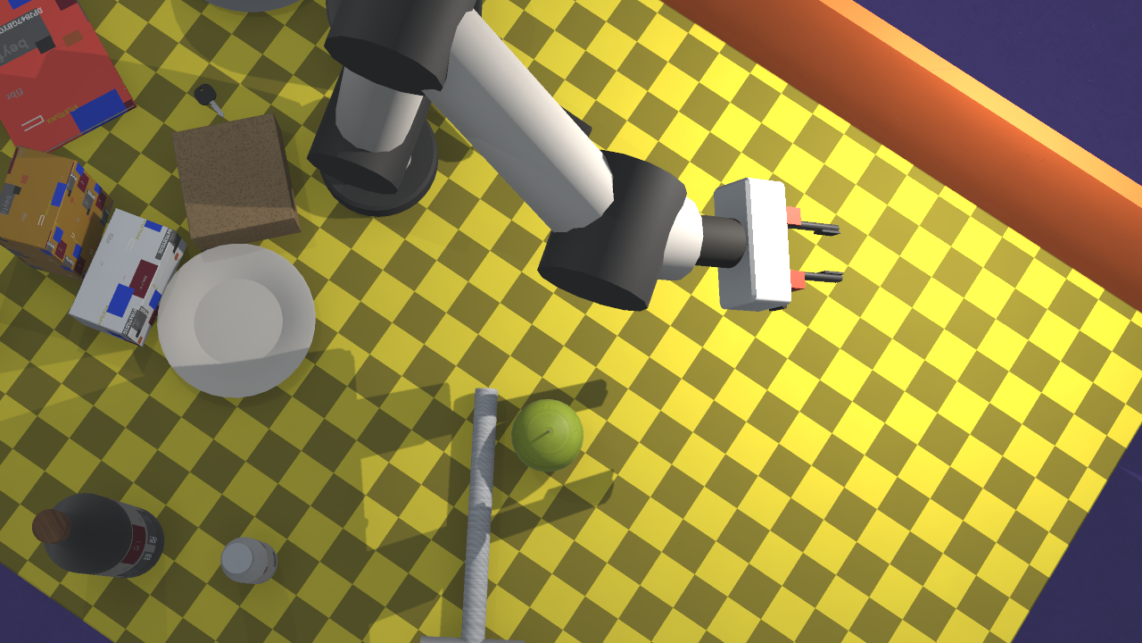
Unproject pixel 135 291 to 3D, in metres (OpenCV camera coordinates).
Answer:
(-0.462, -0.032, 1.653)

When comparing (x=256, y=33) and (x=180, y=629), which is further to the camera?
(x=256, y=33)

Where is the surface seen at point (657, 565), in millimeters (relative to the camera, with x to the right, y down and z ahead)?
(94, 265, 1692)

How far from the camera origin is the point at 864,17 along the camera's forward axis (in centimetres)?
163.0

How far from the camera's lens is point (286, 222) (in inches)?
66.62

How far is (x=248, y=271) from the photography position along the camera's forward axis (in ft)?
5.655

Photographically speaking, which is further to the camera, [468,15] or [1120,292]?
[1120,292]

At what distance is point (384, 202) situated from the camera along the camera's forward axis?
5.636 feet

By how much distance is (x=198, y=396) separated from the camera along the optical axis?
5.589 feet

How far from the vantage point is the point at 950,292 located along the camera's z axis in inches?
69.46

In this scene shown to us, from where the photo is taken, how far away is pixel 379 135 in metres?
1.520

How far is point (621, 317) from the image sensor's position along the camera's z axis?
68.57 inches

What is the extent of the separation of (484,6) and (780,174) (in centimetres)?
39.2

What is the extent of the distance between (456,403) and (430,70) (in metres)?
0.569

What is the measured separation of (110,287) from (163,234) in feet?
0.258

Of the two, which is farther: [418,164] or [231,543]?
[418,164]

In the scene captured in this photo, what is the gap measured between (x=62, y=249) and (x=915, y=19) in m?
1.536
